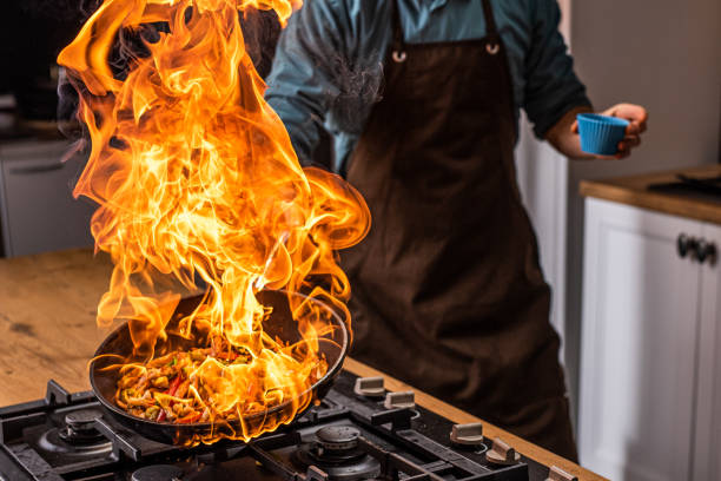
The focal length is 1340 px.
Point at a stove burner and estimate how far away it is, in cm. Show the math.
Pixel: (77, 436)
Endpoints: (38, 440), (106, 437)
Size in the image = sqrt((106 - 38)^2 + (440 - 437)^2) = 68 px
Real size ≈ 7.6 cm
Depth = focal length * real size / size in the image = 1340 * 7.6 / 68 = 149.8 cm
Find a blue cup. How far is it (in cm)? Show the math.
Pixel: (601, 133)
Endpoints: (579, 127), (622, 138)
Size in the image = sqrt((622 - 579)^2 + (138 - 127)^2) = 44 px
Real size ≈ 6.7 cm
Depth = focal length * real size / size in the image = 1340 * 6.7 / 44 = 204.0 cm
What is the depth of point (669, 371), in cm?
260.4
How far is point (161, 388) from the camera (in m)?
1.448
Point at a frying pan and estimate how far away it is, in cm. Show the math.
Pixel: (205, 428)
Endpoints: (97, 395), (346, 341)
Size in the image = sqrt((346 - 97)^2 + (395 - 341)^2) = 255 px
Real size ≈ 27.8 cm
Depth = focal length * real size / size in the image = 1340 * 27.8 / 255 = 146.1 cm
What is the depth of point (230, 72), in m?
1.560
